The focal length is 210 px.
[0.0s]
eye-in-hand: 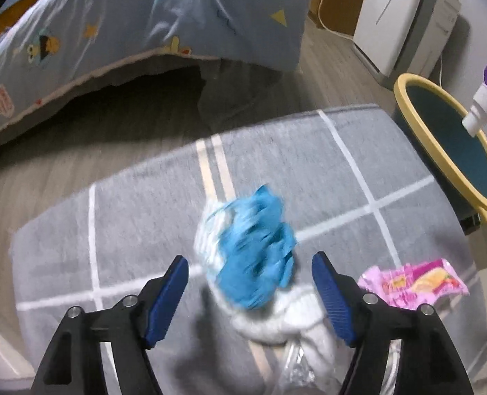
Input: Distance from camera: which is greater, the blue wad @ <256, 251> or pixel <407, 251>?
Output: pixel <407, 251>
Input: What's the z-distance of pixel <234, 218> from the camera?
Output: 12.1 cm
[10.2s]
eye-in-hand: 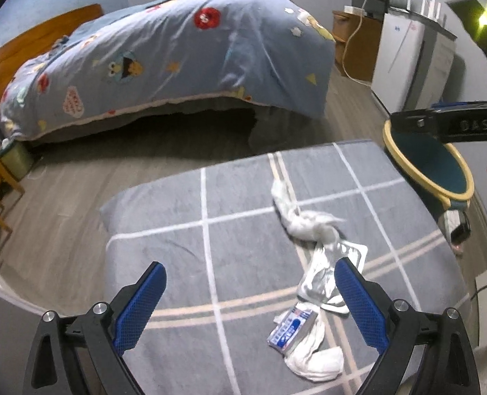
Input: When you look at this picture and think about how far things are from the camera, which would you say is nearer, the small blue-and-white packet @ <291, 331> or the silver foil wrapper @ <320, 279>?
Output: the small blue-and-white packet
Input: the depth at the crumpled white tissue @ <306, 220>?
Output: 25.0 cm
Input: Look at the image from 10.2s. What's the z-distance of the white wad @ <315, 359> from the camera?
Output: 16.5 cm
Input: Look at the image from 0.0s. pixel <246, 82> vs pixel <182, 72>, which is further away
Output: pixel <182, 72>
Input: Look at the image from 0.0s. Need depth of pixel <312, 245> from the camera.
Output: 14.9 cm
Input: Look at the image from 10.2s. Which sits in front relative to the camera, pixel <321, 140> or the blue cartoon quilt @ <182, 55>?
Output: the blue cartoon quilt @ <182, 55>
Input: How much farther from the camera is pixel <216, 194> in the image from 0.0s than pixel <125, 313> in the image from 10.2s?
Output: 10.3 cm
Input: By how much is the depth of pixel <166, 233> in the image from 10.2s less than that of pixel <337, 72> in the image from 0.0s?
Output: 37.3 cm
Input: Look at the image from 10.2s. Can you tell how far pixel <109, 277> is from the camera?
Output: 24.0 cm
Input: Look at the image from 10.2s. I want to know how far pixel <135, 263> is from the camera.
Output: 25.2 cm
